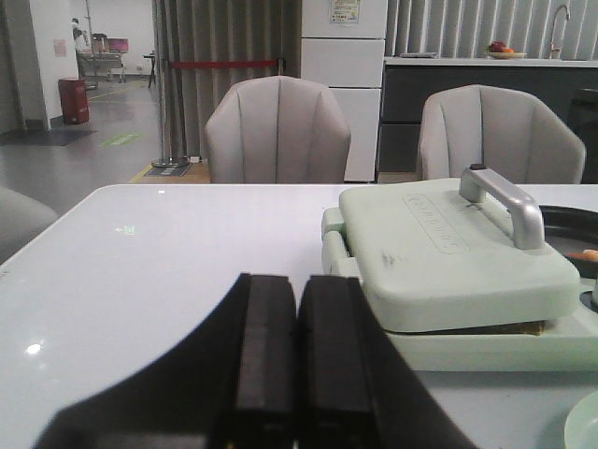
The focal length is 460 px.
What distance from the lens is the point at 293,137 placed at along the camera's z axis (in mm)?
1640

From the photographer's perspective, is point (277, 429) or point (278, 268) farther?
point (278, 268)

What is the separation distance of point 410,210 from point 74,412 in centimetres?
45.0

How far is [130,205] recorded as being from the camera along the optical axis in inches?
32.30

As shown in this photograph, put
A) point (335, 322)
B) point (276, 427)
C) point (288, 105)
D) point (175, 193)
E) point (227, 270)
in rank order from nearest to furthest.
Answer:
point (276, 427)
point (335, 322)
point (227, 270)
point (175, 193)
point (288, 105)

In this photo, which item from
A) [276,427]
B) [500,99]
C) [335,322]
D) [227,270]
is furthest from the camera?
[500,99]

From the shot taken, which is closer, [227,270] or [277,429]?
[277,429]

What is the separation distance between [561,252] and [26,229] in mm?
737

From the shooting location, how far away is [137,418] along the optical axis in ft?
0.201

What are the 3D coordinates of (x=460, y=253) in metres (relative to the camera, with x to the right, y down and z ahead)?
(0.137, 0.042, 0.393)

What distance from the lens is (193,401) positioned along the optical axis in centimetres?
6.6

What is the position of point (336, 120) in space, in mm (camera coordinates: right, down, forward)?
(126, -283, 1552)

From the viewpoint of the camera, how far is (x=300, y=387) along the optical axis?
0.259 feet

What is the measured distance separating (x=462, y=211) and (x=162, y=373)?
0.439 meters

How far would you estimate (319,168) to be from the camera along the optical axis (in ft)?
5.264

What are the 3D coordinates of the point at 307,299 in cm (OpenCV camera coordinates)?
(0.2, 2.1, 10.1)

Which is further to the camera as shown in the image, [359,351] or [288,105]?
[288,105]

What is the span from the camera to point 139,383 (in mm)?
69

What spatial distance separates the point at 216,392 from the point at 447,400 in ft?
1.163

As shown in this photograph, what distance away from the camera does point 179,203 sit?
0.834 m

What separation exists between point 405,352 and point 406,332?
1.6 centimetres

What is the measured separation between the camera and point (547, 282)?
35.0 centimetres

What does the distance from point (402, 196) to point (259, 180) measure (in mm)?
1183
